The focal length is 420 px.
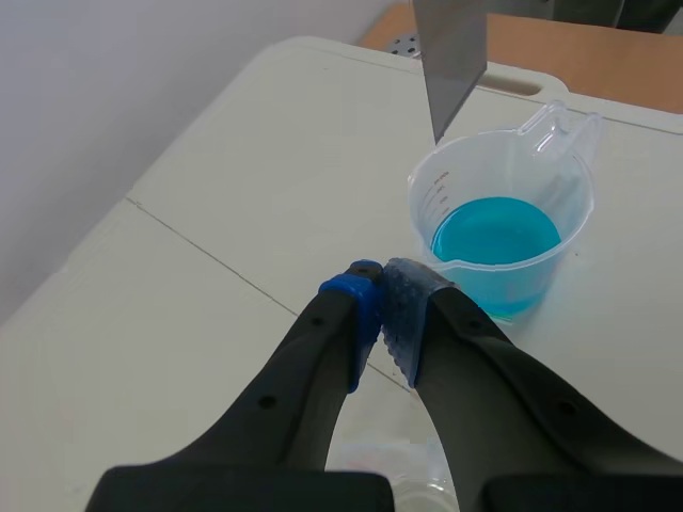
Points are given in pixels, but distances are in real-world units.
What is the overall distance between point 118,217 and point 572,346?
1.407 ft

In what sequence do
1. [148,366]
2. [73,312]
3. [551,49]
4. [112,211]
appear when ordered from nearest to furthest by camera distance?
[148,366] → [73,312] → [112,211] → [551,49]

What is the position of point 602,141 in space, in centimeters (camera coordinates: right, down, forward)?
(19.0, -9.1, 30.7)

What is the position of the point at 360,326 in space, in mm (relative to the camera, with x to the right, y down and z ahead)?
(4, 16, 109)

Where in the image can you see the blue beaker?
(499, 241)

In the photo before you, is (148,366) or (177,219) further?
(177,219)

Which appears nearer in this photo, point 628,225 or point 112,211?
point 628,225

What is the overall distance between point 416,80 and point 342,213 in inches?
6.15

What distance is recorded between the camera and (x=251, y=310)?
33.3cm

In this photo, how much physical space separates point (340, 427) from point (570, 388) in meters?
0.220

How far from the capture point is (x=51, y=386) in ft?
1.180

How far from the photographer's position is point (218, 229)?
38.5cm

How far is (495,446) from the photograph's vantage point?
0.076 m

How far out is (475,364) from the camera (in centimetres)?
8.1

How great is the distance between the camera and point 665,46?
1.833ft

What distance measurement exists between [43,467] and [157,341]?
0.125 meters

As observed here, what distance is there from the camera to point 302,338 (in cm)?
8.6

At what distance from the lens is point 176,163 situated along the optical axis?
17.60 inches
